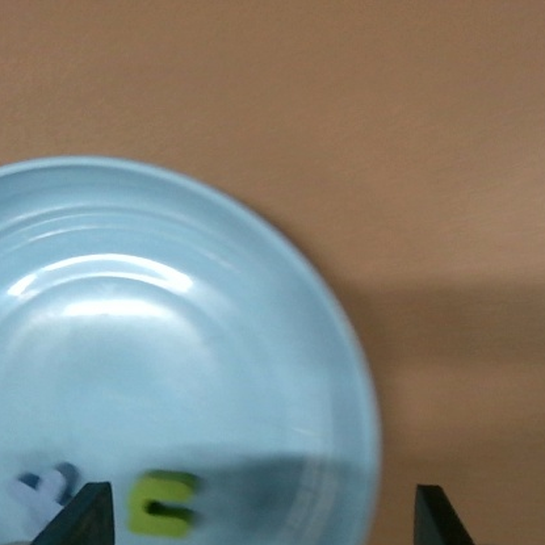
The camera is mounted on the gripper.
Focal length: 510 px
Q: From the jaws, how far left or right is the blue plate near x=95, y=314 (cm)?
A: 6.6cm left.
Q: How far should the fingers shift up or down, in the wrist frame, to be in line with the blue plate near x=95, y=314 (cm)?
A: 6.2cm up.
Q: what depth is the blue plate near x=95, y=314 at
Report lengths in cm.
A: ~19.4cm.
